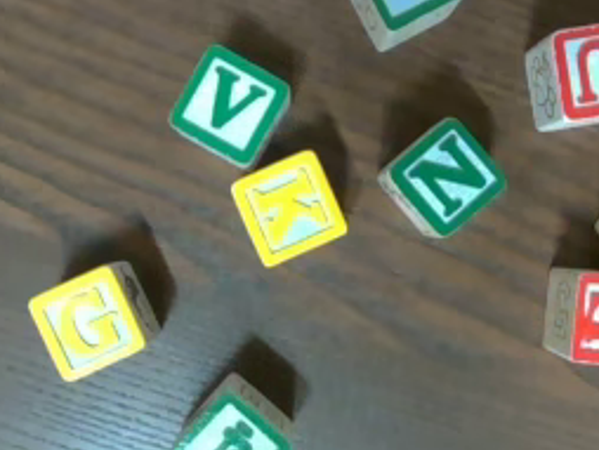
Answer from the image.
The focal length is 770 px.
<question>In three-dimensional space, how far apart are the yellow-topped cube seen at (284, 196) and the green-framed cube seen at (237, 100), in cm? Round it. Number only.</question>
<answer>3</answer>
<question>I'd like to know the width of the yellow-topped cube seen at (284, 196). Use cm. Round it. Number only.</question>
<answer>3</answer>
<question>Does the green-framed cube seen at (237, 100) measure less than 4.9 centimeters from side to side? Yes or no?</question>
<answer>Yes</answer>
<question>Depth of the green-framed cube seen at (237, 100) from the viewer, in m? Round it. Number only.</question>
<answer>0.25</answer>
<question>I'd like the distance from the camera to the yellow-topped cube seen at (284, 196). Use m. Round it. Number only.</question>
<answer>0.25</answer>
